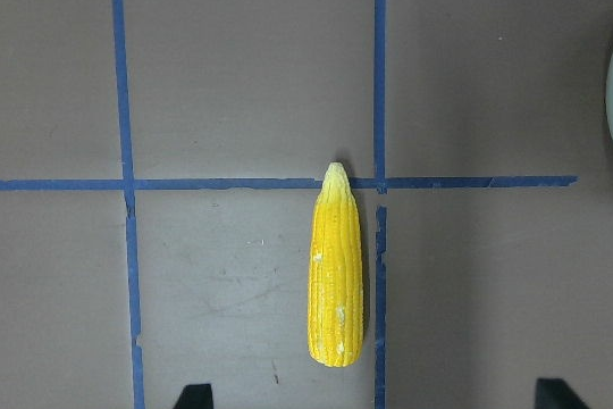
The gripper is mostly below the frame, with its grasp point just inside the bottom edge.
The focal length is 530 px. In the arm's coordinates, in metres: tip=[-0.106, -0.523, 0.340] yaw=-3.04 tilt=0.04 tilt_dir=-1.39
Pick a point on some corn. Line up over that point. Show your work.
Corn: pixel (334, 270)
Going straight down, the gripper lands at: (347, 245)
Offset right in the picture ~ -0.011 m
Offset up in the picture ~ -0.022 m
Picture right, in the arm's axes = (cos(yaw), sin(yaw)) = (cos(-3.04), sin(-3.04)) = (-0.995, -0.101)
Picture up, in the arm's axes = (-sin(yaw), cos(yaw)) = (0.101, -0.995)
Move = offset right * picture right + offset up * picture up = -0.011 * (-0.995, -0.101) + (-0.022) * (0.101, -0.995) = (0.009, 0.023) m
New position = tip + move = (-0.106, -0.523) + (0.009, 0.023) = (-0.097, -0.500) m
Distance to move = sqrt(0.009**2 + 0.023**2) = 0.025 m
Lined up before moving (within 0.02 m)? 0.025 >= 0.02, so no
